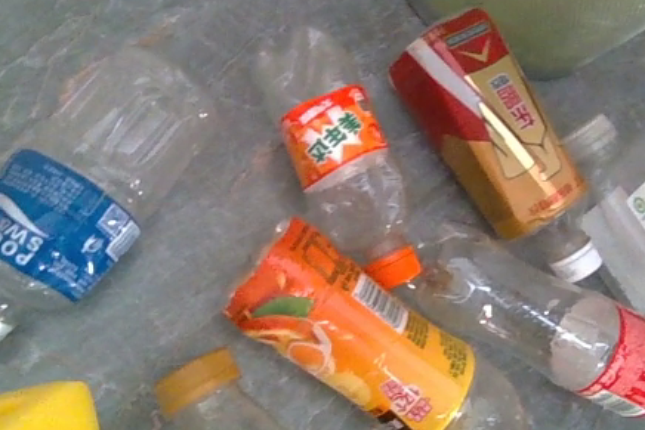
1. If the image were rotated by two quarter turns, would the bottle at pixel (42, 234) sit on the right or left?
Right
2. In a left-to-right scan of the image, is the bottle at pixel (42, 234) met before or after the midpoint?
Before
